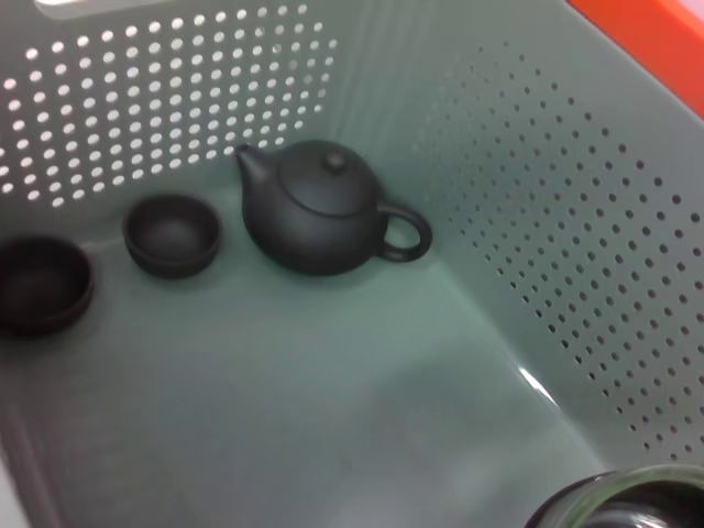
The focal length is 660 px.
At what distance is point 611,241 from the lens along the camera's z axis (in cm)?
29.1

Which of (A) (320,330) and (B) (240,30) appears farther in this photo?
(A) (320,330)

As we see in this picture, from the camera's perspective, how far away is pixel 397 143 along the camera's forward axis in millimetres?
368

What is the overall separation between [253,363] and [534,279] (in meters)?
0.144

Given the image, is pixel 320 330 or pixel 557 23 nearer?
pixel 557 23

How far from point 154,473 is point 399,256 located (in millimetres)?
169

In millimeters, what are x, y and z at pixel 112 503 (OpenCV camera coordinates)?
(-99, 95, 271)

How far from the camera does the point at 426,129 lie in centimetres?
34.9

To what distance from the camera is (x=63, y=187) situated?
0.303m

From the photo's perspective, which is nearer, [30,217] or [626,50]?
[626,50]

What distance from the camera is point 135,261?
325 millimetres

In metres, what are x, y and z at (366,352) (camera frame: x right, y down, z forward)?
(0.004, 0.044, 0.340)

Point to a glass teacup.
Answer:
[616, 501]

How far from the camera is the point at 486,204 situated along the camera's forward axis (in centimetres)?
33.8

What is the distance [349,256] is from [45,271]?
0.469 ft

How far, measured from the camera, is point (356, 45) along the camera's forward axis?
1.098 ft

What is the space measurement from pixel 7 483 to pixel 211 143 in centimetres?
23.3

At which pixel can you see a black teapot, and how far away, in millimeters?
[320,215], 325 millimeters

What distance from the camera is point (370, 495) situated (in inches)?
11.73
